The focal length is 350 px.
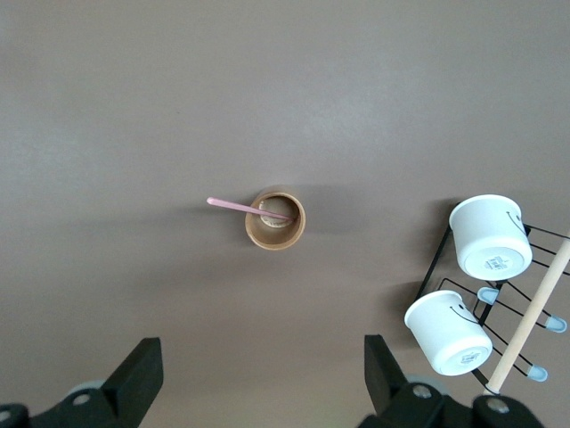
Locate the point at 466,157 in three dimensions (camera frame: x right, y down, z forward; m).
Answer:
(0.295, -0.096, 0.564)

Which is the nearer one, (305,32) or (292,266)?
(305,32)

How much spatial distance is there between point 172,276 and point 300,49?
1.428ft

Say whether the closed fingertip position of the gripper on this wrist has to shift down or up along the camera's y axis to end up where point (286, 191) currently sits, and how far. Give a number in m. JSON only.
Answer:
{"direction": "up", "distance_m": 0.100}

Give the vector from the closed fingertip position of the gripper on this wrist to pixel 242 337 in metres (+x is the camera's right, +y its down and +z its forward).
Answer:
(-0.070, 0.162, 0.462)

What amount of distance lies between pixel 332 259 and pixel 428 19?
16.12 inches

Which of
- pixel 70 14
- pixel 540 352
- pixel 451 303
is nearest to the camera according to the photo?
pixel 451 303

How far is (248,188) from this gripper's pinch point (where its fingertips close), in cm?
42.9

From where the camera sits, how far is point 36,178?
57.6 centimetres

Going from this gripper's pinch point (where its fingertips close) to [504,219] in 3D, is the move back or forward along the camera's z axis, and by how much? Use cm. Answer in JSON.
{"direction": "forward", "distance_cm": 28.5}

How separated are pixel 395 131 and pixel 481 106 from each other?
14.2 centimetres

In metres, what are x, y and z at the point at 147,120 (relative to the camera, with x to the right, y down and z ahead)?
(-0.227, -0.154, 0.558)

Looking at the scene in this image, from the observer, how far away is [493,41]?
0.532 metres

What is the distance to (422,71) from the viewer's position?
1.775ft

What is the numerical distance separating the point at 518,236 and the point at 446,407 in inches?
16.41

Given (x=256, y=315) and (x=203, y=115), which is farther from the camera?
(x=256, y=315)

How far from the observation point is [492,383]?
45.4cm

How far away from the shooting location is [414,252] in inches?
23.40

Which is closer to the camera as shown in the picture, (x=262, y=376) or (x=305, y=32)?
(x=305, y=32)

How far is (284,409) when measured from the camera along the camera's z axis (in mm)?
654

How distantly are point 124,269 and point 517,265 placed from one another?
23.96 inches

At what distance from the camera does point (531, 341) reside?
0.623 metres

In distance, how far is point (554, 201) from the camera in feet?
1.890

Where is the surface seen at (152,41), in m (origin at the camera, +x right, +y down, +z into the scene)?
(-0.211, -0.272, 0.536)

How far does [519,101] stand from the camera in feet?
1.797

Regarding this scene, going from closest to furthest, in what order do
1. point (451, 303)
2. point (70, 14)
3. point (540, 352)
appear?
point (451, 303) < point (70, 14) < point (540, 352)

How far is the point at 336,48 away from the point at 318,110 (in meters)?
0.097
